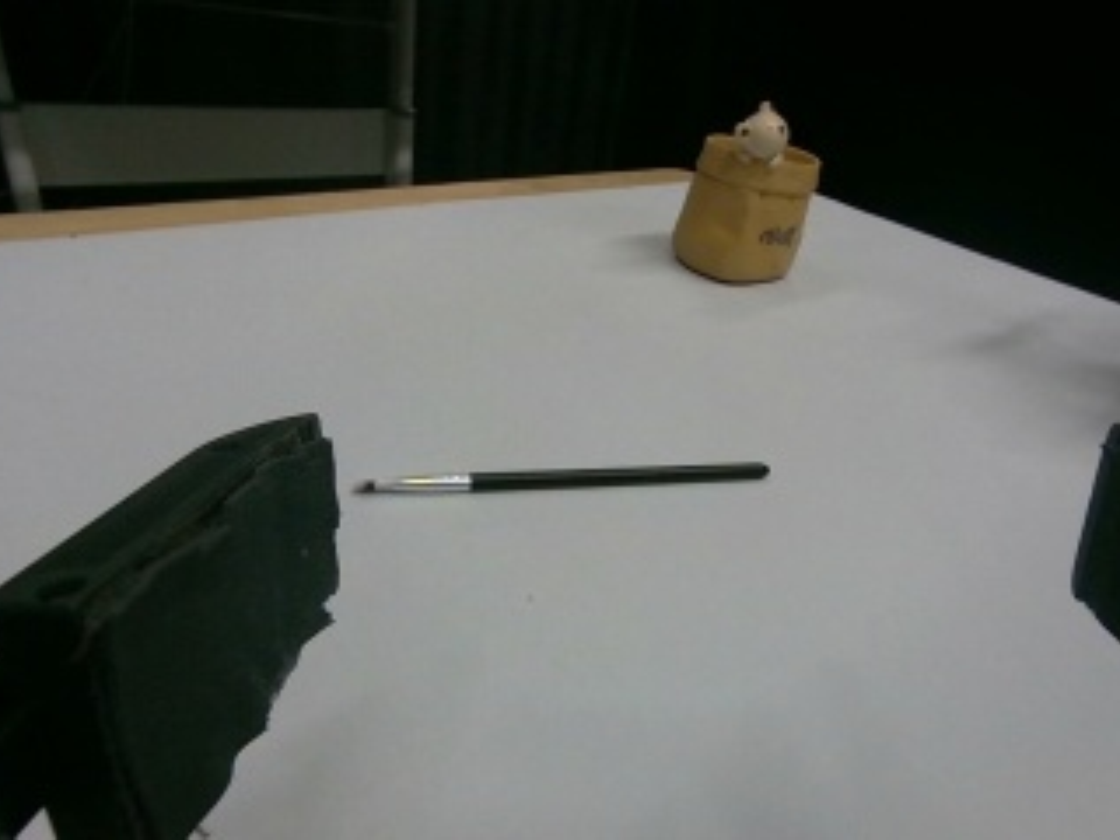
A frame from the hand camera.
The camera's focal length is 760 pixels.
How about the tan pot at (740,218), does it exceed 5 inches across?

No

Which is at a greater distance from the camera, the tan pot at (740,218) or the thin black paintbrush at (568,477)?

Probably the tan pot.

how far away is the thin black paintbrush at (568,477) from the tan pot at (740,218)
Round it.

0.26 meters or so.

